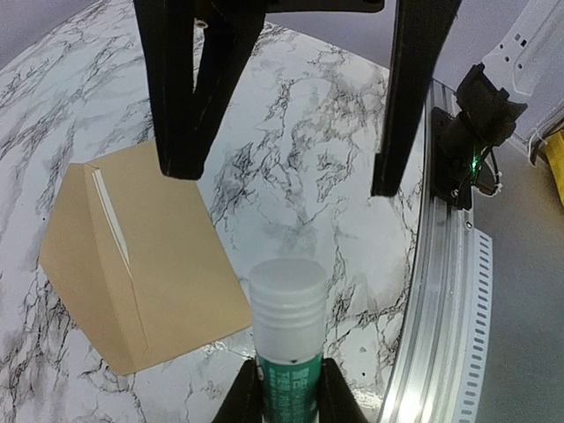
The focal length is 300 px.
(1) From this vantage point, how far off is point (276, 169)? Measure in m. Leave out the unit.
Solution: 0.315
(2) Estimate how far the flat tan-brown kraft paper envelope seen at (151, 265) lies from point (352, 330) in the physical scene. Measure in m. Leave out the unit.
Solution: 0.188
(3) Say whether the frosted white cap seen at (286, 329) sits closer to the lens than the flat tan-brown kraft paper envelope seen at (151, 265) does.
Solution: Yep
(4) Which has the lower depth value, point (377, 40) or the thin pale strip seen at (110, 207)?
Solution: thin pale strip seen at (110, 207)
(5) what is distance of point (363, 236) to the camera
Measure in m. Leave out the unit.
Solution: 0.300
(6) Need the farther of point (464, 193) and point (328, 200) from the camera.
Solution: point (464, 193)
